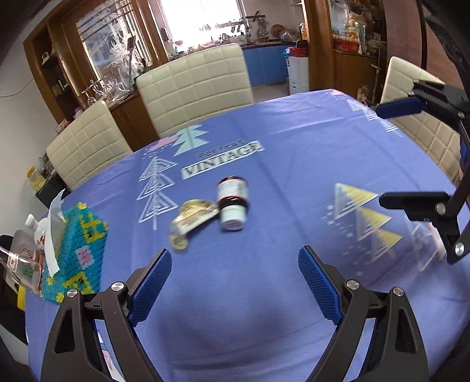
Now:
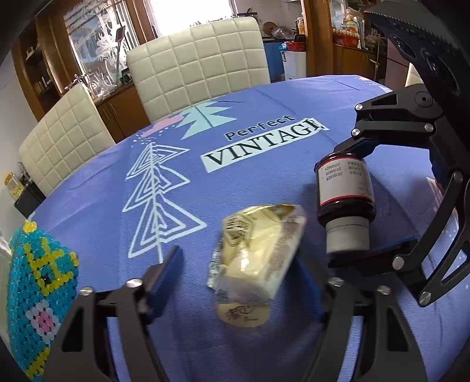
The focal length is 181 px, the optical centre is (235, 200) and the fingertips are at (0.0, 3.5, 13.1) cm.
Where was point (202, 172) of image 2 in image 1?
[180, 179]
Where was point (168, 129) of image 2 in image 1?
[167, 147]
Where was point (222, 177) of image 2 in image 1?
[190, 182]
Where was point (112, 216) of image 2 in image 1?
[129, 202]
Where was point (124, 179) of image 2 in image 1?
[137, 181]
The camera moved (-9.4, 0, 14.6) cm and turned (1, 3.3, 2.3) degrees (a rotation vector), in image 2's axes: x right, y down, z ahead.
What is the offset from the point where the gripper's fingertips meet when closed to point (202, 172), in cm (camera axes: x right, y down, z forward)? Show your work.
In image 1: (180, 179)
Lens distortion: too large to triangulate
Depth ≈ 19.7 cm
Right of the camera = (x - centre x) · depth / focal length = (202 - 235) · 19.7 / 181 = -3.6 cm
Down from the camera = (y - centre y) · depth / focal length = (172 - 200) · 19.7 / 181 = -3.0 cm
Offset = (right, down, depth) - fingertips = (-3.6, -3.0, 19.7) - (0.0, 3.5, 13.1) = (-3.6, -6.5, 6.6) cm
Between the fingers? no
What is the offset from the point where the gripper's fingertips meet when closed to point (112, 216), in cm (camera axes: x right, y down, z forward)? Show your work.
In image 1: (129, 202)
Lens distortion: too large to triangulate
Depth ≈ 18.4 cm
Right of the camera ≈ -15.1 cm
Down from the camera ≈ 1.9 cm
Offset = (right, down, depth) - fingertips = (-15.1, 1.9, 18.4) - (0.0, 3.5, 13.1) = (-15.1, -1.6, 5.3) cm
Between the fingers? no
